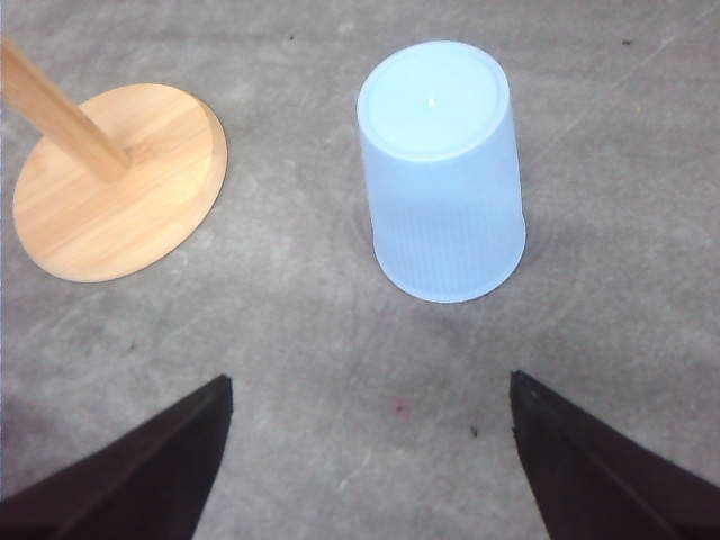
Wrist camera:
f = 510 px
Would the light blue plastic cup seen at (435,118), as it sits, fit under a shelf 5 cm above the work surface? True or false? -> false
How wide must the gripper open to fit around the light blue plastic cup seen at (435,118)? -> about 6.3 cm
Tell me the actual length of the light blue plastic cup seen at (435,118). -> about 12.5 cm
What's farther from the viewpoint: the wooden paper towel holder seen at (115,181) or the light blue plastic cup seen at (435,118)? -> the wooden paper towel holder
